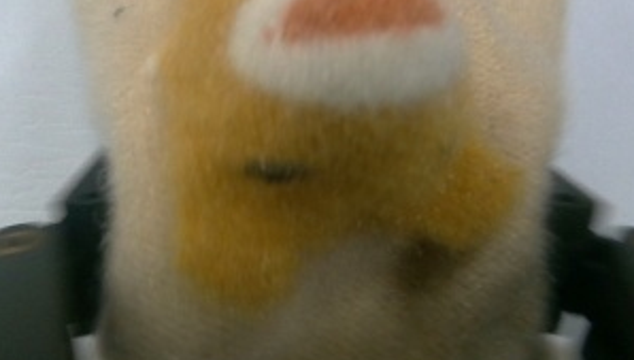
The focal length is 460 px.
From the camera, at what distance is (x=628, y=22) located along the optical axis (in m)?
0.119

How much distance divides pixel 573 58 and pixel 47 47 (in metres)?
0.126

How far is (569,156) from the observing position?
0.113 metres

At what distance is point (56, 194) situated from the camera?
0.101 meters

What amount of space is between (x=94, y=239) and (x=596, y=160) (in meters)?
0.111

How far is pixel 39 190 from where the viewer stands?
102 millimetres

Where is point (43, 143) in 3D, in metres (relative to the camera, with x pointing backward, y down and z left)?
(-0.103, -0.008, 0.064)

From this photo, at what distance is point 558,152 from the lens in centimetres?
10.9

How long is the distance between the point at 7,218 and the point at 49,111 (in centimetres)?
2.6

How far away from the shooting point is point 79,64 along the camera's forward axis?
0.344ft

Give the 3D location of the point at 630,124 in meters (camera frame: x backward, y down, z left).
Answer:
(-0.116, -0.013, -0.075)

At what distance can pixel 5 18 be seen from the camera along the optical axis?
0.346 feet

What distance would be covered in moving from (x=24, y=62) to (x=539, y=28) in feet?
0.385

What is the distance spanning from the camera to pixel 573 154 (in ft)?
0.372

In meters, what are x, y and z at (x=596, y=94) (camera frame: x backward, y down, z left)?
(-0.116, -0.021, -0.067)

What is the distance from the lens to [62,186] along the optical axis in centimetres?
10.2
